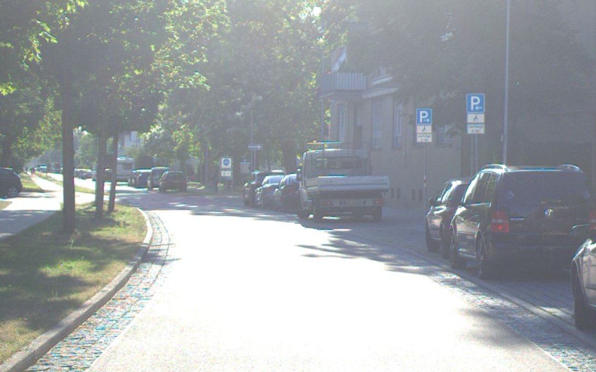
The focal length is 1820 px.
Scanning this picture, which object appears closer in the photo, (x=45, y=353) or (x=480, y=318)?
(x=45, y=353)

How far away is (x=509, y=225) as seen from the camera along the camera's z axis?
1001 inches

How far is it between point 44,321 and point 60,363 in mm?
2508

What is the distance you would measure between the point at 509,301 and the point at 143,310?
4992 millimetres

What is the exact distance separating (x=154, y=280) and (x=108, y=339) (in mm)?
8200

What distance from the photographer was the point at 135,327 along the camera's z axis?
17820 millimetres

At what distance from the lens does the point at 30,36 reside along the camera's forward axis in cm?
1897

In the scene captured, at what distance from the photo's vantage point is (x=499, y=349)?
16248 mm

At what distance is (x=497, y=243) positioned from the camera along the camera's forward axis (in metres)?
26.1

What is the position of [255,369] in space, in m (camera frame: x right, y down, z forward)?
(-0.33, 1.40, 13.96)

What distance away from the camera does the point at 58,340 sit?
15733 millimetres

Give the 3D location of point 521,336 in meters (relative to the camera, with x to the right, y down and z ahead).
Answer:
(2.16, 1.45, 17.56)

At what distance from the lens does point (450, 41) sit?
179 ft

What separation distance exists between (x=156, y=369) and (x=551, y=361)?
350 centimetres

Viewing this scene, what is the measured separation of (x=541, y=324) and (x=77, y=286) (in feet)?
19.9

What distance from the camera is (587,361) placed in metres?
15.6

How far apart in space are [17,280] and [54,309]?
3955 millimetres

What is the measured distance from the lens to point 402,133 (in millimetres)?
72626

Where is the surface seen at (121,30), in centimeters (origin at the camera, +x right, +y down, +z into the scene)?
(-317, -279, 3299)
